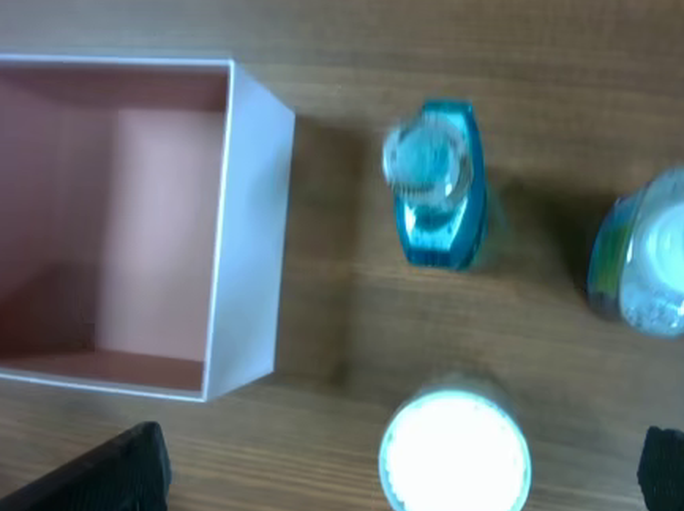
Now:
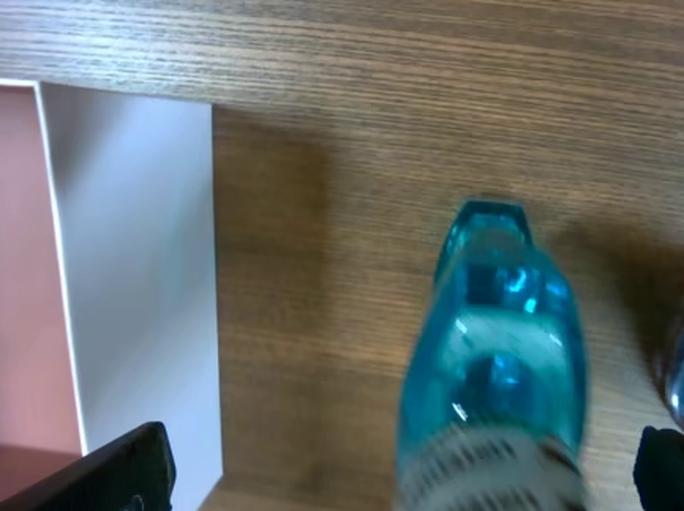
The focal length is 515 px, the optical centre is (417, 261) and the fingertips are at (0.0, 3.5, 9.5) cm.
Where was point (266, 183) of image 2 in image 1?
[322, 162]
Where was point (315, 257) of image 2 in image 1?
[351, 208]
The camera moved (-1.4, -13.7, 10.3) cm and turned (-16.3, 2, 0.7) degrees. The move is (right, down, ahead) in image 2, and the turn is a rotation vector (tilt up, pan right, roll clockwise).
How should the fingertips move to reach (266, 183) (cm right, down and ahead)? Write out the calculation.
Match in image 1: (322, 162)
Lens distortion: small
With the camera's turn undone = (322, 162) rotated by (16.3, -2, -0.7) degrees = (290, -3)
Shift in y = -3 - 183 = -186 px
Pixels from centre = -3 - 261 = -264 px
Depth = (focal length * move down - pixels from centre * move ahead) / shift = (515 * (-13.7) - (-264) * 10.3) / (-186) = (-7055.5 - (-2719.2)) / (-186) = -4336.3 / (-186) = 23.3 cm
Right of the camera = (x - centre x) * depth / focal length = (266 - 417) * 23.3 / 515 = -6.8 cm
Down from the camera = (y - centre y) * depth / focal length = (183 - 261) * 23.3 / 515 = -3.5 cm
From the fingertips = (right, down, depth) - fingertips = (-6.8, -3.5, 23.3) - (0.0, 3.5, 9.5) = (-6.8, -7.0, 13.8) cm
Would closing now pinch that exact spot? no
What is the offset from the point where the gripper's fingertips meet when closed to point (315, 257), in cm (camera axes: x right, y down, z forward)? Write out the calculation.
Match in image 1: (351, 208)
Lens distortion: small
With the camera's turn undone = (351, 208) rotated by (16.3, -2, -0.7) degrees = (325, 51)
Shift in y = 51 - 257 = -206 px
Pixels from centre = 51 - 261 = -210 px
Depth = (focal length * move down - pixels from centre * move ahead) / shift = (515 * (-13.7) - (-210) * 10.3) / (-206) = (-7055.5 - (-2163)) / (-206) = -4892.5 / (-206) = 23.8 cm
Right of the camera = (x - centre x) * depth / focal length = (315 - 417) * 23.8 / 515 = -4.7 cm
Down from the camera = (y - centre y) * depth / focal length = (257 - 261) * 23.8 / 515 = -0.2 cm
From the fingertips = (right, down, depth) - fingertips = (-4.7, -0.2, 23.8) - (0.0, 3.5, 9.5) = (-4.7, -3.7, 14.3) cm
Would closing now pinch that exact spot? no
